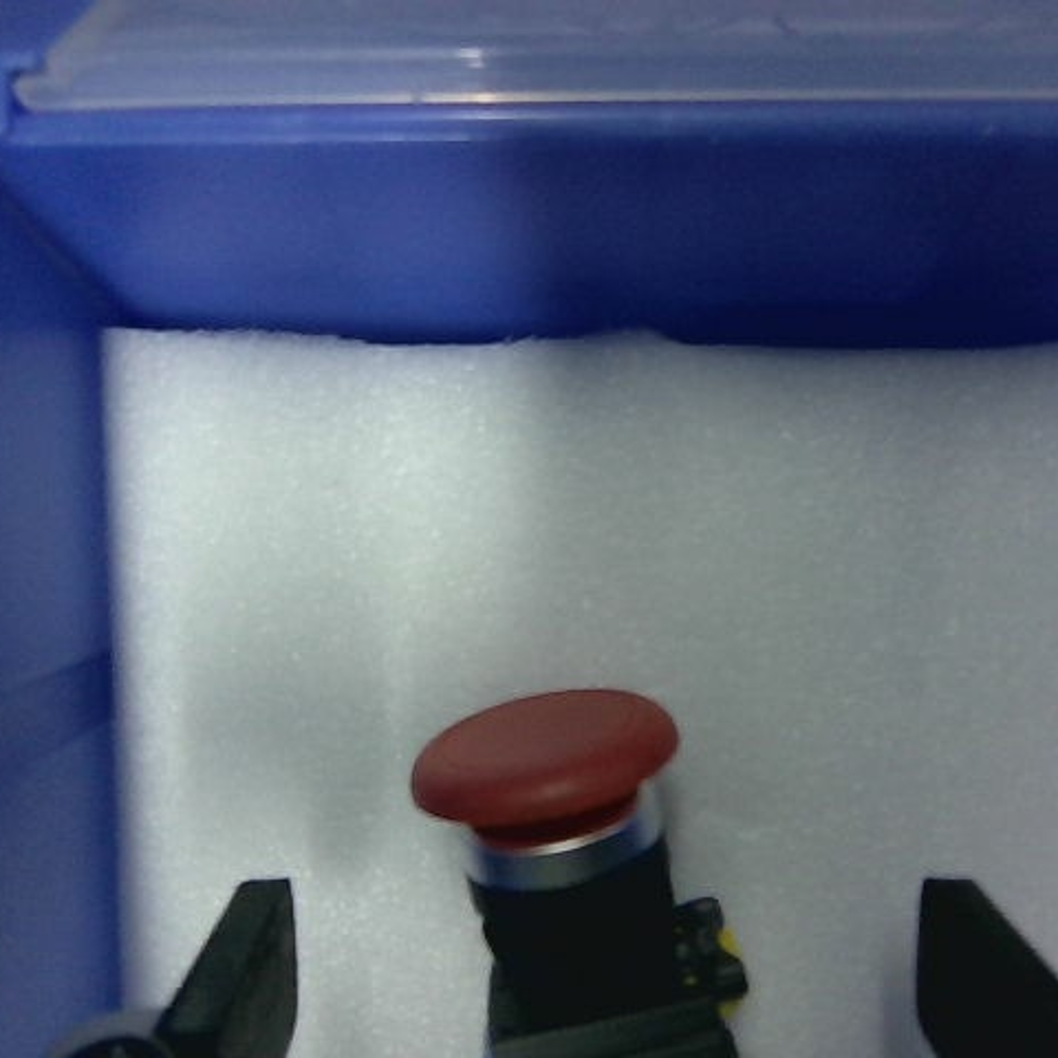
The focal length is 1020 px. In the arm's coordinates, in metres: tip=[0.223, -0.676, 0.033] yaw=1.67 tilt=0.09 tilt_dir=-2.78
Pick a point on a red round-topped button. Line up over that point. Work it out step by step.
Red round-topped button: at (554, 765)
Going straight down, the gripper lands at: (616, 899)
Offset right in the image ≈ -0.009 m
Offset up in the image ≈ 0.025 m
Image right, in the arm's axes = (cos(yaw), sin(yaw)) = (cos(1.67), sin(1.67)) = (-0.099, 0.995)
Image up, in the arm's axes = (-sin(yaw), cos(yaw)) = (-0.995, -0.099)
Move = offset right × image right + offset up × image up = -0.009 × (-0.099, 0.995) + 0.025 × (-0.995, -0.099) = (-0.024, -0.011) m
New position = tip + move = (0.223, -0.676) + (-0.024, -0.011) = (0.199, -0.687) m
Distance to move = √((-0.024)² + (-0.011)²) = 0.026 m
Lined up before the move (within 0.02 m)? 0.026 ≥ 0.02, so no
